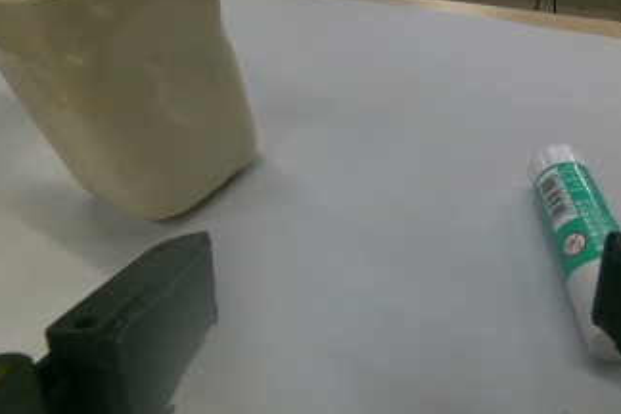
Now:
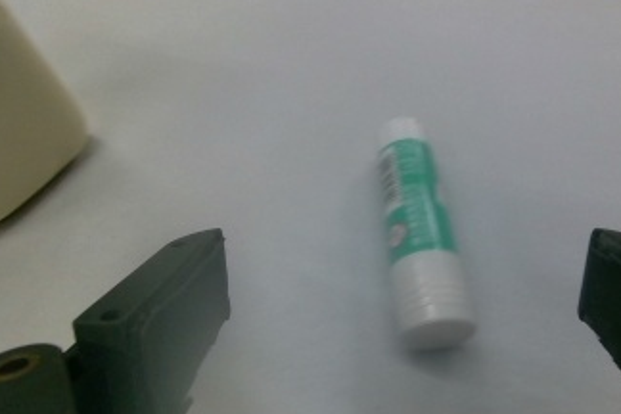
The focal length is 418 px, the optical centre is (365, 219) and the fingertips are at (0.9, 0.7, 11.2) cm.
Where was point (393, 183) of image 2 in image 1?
[562, 198]
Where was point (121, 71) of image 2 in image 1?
[277, 104]
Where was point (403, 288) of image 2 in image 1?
[584, 294]
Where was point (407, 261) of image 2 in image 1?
[588, 267]
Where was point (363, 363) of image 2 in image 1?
[542, 367]
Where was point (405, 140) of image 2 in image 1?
[566, 163]
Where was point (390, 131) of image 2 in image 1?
[549, 155]
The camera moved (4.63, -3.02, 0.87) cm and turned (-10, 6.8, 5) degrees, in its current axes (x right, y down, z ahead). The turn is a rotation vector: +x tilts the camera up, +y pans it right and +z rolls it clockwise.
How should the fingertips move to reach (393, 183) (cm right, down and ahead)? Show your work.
Match in image 1: (562, 198)
Lens distortion: small
With the camera's turn undone = (562, 198) rotated by (10, -6.8, -5) degrees = (503, 111)
Disparity in x = 503 - 393 = 110 px
Pixels from centre = 503 - 365 = 138 px
Depth = (focal length · move right - pixels from centre · move ahead) / disparity = (418 · 4.63 - 138 · 0.87) / 110 = (1935.34 - 120.06) / 110 = 1815.28 / 110 = 16.5 cm
Right of the camera = (x - centre x) · depth / focal length = (393 - 365) · 16.5 / 418 = 1.1 cm
Down from the camera = (y - centre y) · depth / focal length = (183 - 219) · 16.5 / 418 = -1.4 cm
From the fingertips = (right, down, depth) - fingertips = (1.1, -1.4, 16.5) - (0.9, 0.7, 11.2) = (0.2, -2.1, 5.3) cm
Would the fingertips close on that exact spot? no
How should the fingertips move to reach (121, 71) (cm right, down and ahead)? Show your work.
Match in image 1: (277, 104)
Lens distortion: small
With the camera's turn undone = (277, 104) rotated by (10, -6.8, -5) degrees = (201, 26)
Disparity in x = 201 - 121 = 80 px
Pixels from centre = 201 - 365 = -164 px
Depth = (focal length · move right - pixels from centre · move ahead) / disparity = (418 · 4.63 - (-164) · 0.87) / 80 = (1935.34 - (-142.68)) / 80 = 2078.02 / 80 = 26.0 cm
Right of the camera ≈ -15.3 cm
Down from the camera ≈ -9.3 cm
From the fingertips = (right, down, depth) - fingertips = (-15.3, -9.3, 26.0) - (0.9, 0.7, 11.2) = (-16.2, -10.0, 14.8) cm
Would the fingertips close on that exact spot? no
